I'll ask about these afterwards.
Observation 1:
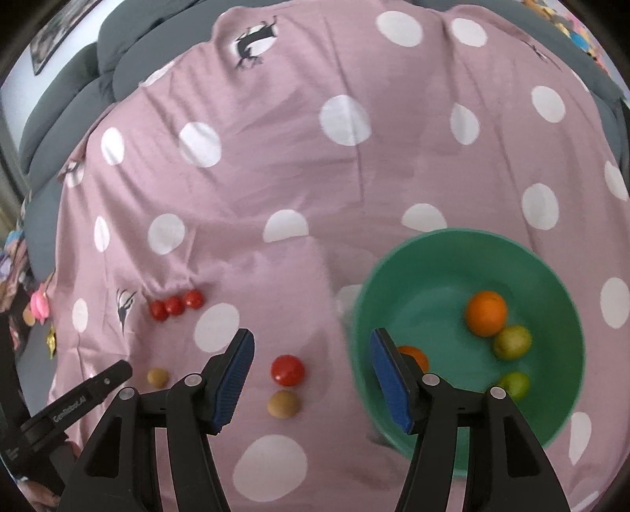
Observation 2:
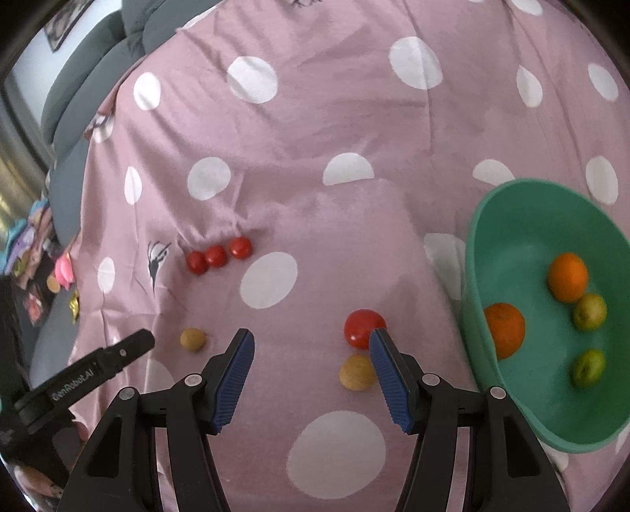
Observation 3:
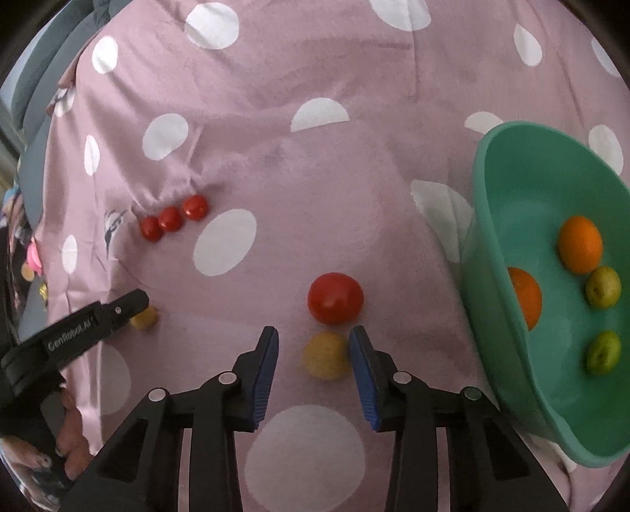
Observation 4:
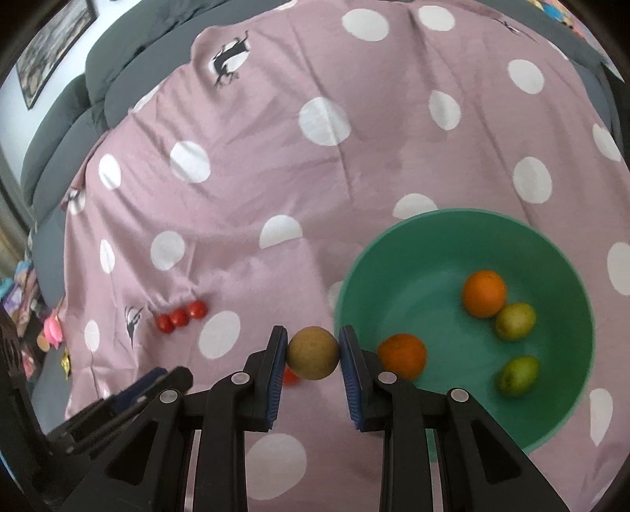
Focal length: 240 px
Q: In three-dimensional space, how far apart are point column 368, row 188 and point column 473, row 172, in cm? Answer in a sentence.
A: They're about 16.5 centimeters apart.
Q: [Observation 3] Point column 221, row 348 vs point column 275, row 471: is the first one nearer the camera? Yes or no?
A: No
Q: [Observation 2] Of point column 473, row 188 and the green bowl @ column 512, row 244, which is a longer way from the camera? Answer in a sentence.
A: Point column 473, row 188 is farther.
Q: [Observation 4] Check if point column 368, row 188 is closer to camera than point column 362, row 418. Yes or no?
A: No
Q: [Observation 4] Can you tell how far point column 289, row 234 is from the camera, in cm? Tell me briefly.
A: Depth: 35.9 centimeters.
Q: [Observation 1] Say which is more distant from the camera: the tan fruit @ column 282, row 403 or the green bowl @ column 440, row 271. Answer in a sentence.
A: The farther one is the green bowl.
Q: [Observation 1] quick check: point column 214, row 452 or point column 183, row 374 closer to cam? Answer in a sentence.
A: It looks like point column 214, row 452 is nearer.
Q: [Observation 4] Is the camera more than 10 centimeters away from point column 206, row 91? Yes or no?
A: Yes
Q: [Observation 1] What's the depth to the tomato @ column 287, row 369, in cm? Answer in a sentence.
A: It's about 20.1 centimeters away.
